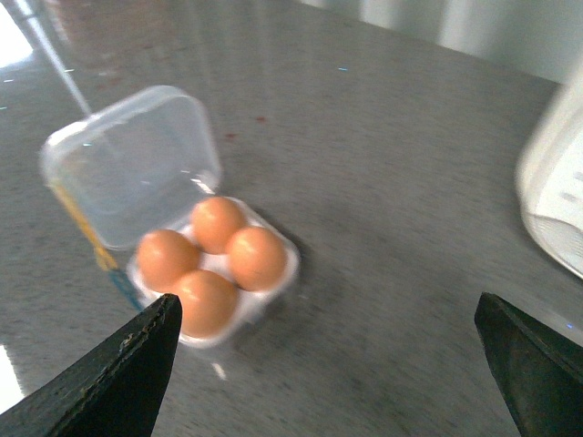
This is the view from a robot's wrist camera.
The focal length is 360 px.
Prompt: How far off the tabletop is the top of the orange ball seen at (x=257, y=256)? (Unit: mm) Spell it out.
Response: Fifty-six millimetres

